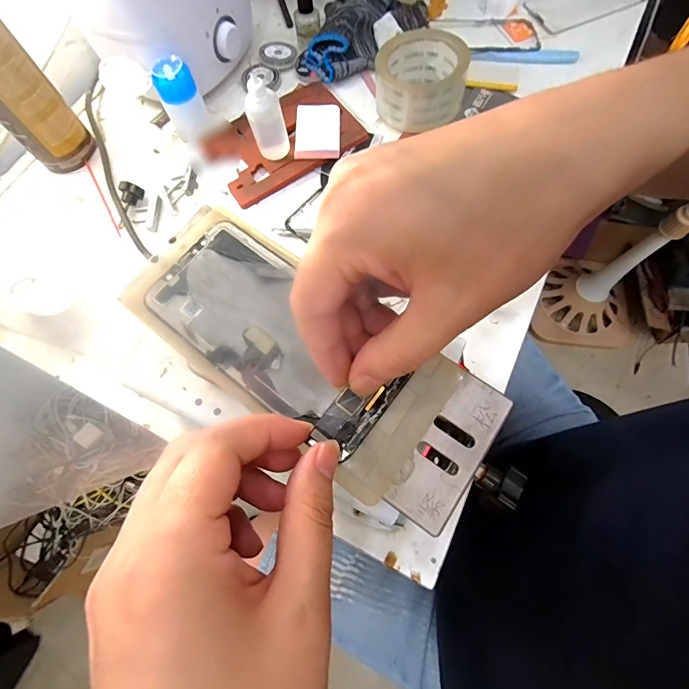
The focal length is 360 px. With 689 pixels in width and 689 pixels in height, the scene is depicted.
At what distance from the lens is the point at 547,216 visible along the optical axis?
0.11m

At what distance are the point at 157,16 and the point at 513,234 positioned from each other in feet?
1.44

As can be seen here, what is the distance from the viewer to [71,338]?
34.8 cm

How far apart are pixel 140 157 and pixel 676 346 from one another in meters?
1.35

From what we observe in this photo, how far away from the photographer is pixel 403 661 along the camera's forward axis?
43.7cm

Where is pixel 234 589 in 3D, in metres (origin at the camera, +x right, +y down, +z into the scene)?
(-0.032, 0.071, 0.106)

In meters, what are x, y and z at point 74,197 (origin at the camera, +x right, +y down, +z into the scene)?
(-0.299, -0.163, 0.402)

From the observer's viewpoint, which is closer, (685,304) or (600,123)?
(600,123)

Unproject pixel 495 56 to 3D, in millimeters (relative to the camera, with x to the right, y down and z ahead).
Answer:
(187, -357, 451)

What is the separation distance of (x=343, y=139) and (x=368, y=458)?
0.38m

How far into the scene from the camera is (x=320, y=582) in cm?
12.0

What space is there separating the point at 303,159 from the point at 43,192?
293 mm

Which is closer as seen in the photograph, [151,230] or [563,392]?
[151,230]

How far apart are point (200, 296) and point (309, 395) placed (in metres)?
0.08

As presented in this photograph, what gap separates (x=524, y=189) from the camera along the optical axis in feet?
0.34

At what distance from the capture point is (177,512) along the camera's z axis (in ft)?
0.35

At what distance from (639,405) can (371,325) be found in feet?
3.94

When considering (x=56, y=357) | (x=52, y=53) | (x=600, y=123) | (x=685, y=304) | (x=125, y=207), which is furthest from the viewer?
(x=685, y=304)

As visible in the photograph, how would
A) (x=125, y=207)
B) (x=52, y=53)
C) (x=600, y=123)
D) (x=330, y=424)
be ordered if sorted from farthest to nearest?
(x=52, y=53) → (x=125, y=207) → (x=330, y=424) → (x=600, y=123)

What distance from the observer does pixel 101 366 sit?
1.119 feet

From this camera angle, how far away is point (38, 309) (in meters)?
0.35

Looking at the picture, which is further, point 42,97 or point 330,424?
point 42,97

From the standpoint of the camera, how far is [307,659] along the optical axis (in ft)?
0.34
